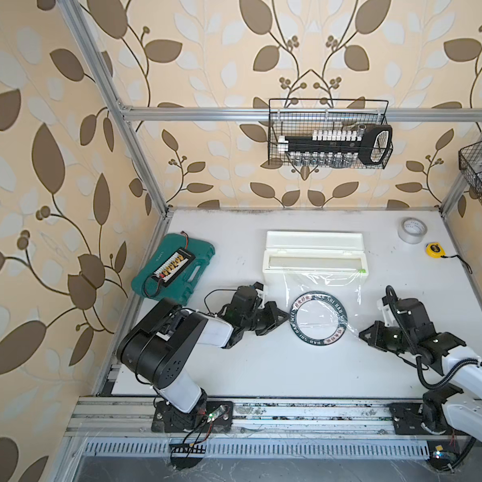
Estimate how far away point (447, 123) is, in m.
0.97
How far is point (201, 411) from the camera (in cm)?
67.3
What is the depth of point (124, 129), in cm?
96.7
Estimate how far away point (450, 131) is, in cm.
99.1
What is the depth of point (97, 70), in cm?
82.9
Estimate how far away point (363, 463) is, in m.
0.70
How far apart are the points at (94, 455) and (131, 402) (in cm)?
12.4
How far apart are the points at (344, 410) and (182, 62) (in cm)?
104.9
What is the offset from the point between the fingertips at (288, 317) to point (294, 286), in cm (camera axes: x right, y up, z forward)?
1.7, 9.2, 2.0
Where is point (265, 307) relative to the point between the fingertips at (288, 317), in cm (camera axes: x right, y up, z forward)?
-6.7, 4.4, -6.7
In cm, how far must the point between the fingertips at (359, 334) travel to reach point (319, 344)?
11.9
